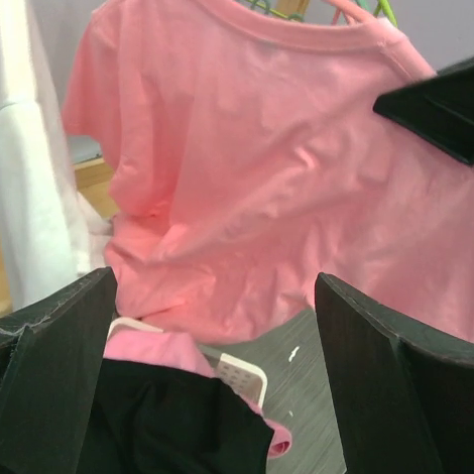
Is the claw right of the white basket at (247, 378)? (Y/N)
N
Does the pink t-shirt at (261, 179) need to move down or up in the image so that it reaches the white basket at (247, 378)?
down
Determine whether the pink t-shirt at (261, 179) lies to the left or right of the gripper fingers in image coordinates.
right
